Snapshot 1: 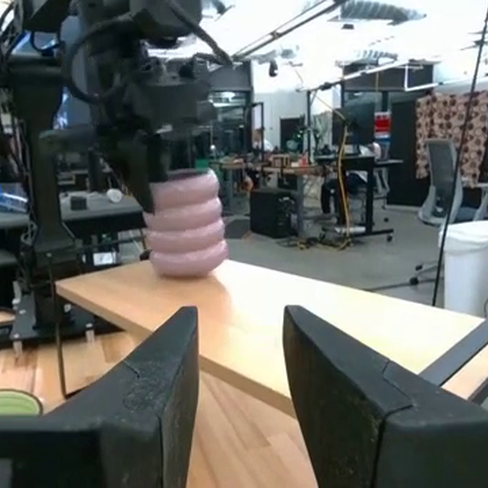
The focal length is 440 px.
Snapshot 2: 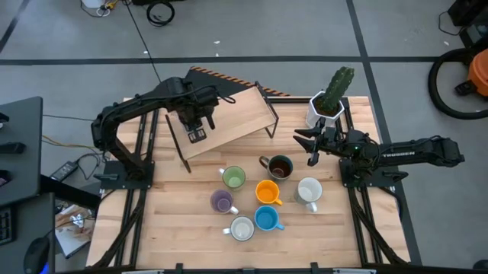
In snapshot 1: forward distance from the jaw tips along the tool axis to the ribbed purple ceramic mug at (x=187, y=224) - 13.7 inches
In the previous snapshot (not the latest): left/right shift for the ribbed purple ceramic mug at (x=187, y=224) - 1.1 inches left
